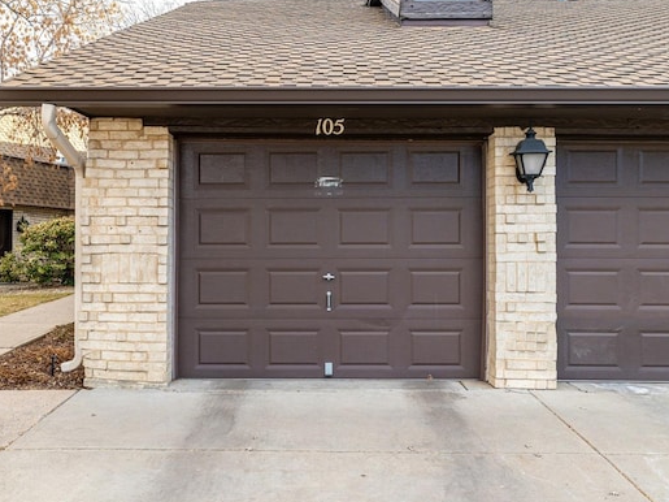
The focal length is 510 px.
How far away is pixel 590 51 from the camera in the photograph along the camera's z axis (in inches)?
223

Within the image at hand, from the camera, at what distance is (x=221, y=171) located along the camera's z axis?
5206mm

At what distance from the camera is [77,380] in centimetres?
499

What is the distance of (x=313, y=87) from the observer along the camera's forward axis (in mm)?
4369

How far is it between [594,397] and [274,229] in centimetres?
340

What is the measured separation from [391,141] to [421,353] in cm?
219

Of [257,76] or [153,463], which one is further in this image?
[257,76]

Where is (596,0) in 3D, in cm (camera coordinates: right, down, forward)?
(441, -422, 883)

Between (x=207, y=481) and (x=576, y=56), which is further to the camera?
(x=576, y=56)

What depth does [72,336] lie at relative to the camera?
6835 mm

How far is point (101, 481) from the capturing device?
3.07m

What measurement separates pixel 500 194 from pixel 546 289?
1.01 metres

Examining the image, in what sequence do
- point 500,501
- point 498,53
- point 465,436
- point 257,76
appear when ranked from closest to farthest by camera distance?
1. point 500,501
2. point 465,436
3. point 257,76
4. point 498,53

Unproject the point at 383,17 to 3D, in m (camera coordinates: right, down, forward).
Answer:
(0.74, -3.52, 7.73)

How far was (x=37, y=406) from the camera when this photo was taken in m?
4.31

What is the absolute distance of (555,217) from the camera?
5.08 meters

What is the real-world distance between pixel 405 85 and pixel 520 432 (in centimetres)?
296

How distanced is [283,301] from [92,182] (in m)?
2.21

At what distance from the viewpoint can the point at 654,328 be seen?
17.6ft

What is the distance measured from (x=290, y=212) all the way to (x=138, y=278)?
1.64 m

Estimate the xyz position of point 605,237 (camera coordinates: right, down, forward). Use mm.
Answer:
(2735, -139, 5323)

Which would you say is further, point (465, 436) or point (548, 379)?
point (548, 379)

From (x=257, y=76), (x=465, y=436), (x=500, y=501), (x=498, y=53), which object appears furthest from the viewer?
(x=498, y=53)
